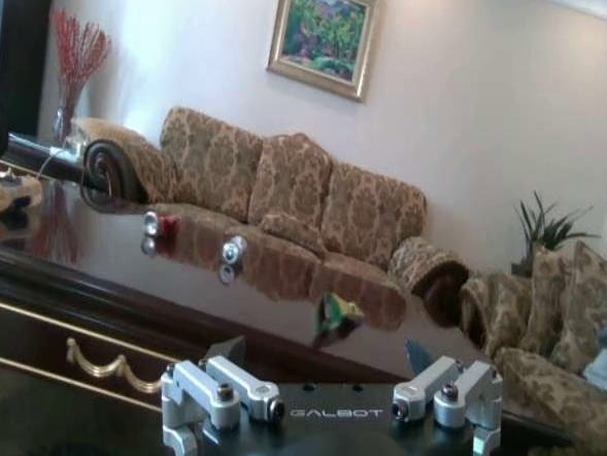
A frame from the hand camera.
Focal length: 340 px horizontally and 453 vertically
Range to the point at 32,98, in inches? ~106.7 in.
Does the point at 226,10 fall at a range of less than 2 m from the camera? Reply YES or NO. NO.
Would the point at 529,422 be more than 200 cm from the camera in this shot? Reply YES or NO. NO.
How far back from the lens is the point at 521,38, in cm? ~267.9 cm.
